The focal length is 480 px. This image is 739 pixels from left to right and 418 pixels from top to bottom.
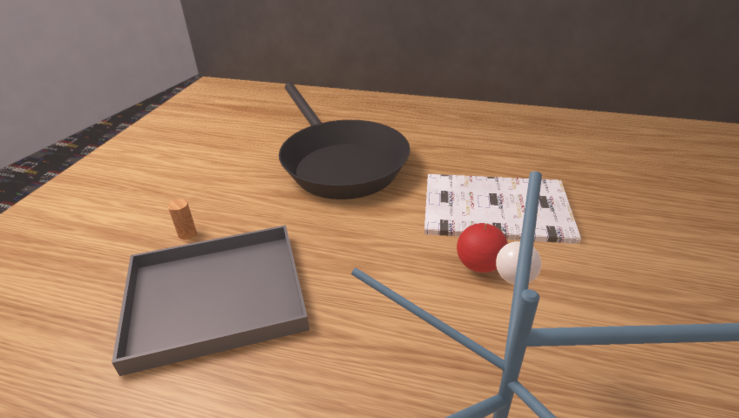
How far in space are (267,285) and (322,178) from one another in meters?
0.27

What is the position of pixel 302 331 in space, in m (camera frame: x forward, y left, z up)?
(0.595, 0.083, -0.153)

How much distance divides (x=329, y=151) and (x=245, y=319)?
432 millimetres

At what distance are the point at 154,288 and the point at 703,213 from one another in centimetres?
84.5

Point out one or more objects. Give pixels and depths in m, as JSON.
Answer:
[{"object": "tray", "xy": [207, 300], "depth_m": 0.639}, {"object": "pan", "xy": [342, 154], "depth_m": 0.937}, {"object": "cylinder", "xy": [182, 219], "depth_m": 0.724}, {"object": "book", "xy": [497, 207], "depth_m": 0.773}]

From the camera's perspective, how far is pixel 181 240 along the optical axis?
2.443 ft

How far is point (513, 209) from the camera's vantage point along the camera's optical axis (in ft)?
2.52

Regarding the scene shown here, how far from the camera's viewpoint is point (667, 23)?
932mm

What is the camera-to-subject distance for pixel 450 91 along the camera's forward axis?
1.14 meters

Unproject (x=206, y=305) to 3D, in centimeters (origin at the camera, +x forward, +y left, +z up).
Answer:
(63.2, 21.6, -12.8)

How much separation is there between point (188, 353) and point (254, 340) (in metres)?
0.08

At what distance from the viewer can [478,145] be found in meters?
0.96

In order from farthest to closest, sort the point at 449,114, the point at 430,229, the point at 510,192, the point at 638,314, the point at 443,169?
1. the point at 449,114
2. the point at 443,169
3. the point at 510,192
4. the point at 430,229
5. the point at 638,314

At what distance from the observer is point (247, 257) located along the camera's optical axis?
70.5 cm

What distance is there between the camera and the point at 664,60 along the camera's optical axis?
97.1cm

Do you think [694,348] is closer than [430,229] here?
Yes

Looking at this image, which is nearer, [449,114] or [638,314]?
[638,314]

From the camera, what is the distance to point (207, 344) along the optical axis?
562mm
